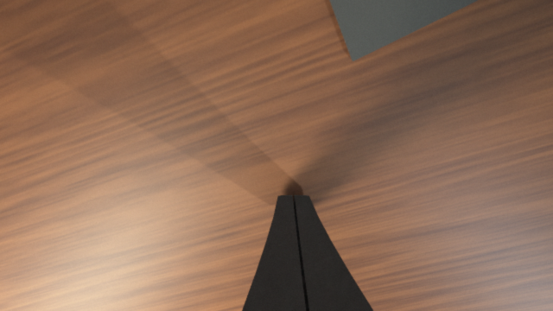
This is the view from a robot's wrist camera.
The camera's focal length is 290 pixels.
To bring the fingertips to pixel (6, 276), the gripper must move 171 mm to the left, 59 mm down and 5 mm forward.
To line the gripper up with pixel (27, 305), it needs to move 172 mm to the left.
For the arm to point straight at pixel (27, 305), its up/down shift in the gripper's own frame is 89 mm down.
